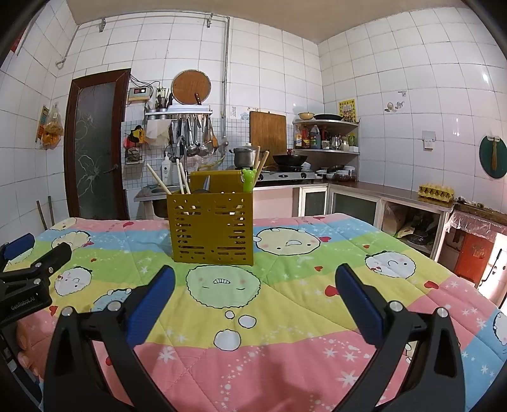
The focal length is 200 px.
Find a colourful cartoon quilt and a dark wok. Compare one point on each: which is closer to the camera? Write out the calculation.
Colourful cartoon quilt: pixel (266, 335), depth ≈ 18.1 cm
Dark wok: pixel (294, 160), depth ≈ 162.7 cm
Compare the depths: 18.1 < 162.7
Closer: colourful cartoon quilt
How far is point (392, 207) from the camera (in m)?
1.179
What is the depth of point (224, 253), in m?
0.341
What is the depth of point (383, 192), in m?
1.252
